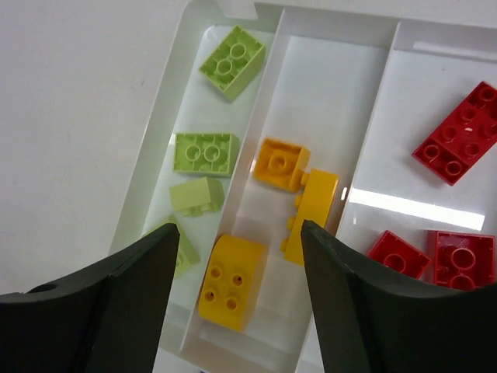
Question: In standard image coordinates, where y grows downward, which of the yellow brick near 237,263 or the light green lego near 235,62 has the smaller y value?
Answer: the light green lego

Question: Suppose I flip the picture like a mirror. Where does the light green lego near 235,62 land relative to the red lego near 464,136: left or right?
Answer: right

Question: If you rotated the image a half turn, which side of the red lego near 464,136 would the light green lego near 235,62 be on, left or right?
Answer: right

